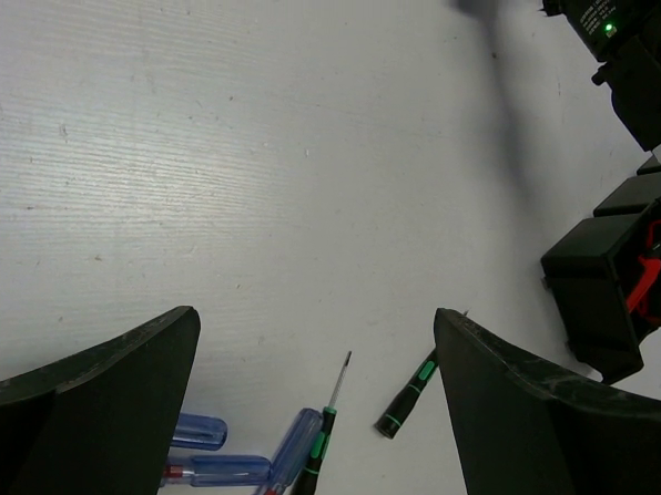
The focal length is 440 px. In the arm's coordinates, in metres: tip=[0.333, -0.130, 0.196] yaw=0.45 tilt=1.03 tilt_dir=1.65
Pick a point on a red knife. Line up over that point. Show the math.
Red knife: pixel (650, 264)
Going straight down, the gripper lands at: (189, 302)
Gap right in the picture ≈ 0.434 m
Gap up in the picture ≈ 0.037 m
Picture right, in the arm's axes = (cos(yaw), sin(yaw)) = (cos(0.45), sin(0.45)) = (0.900, 0.435)
Picture up, in the arm's axes = (-sin(yaw), cos(yaw)) = (-0.435, 0.900)
Move = gap right × picture right + gap up × picture up = 0.434 × (0.900, 0.435) + 0.037 × (-0.435, 0.900) = (0.375, 0.222) m
New position = tip + move = (0.333, -0.130) + (0.375, 0.222) = (0.708, 0.092) m
Length of the move = √(0.375² + 0.222²) = 0.436 m
Already lined up (within 0.02 m)? 0.436 ≥ 0.02, so no
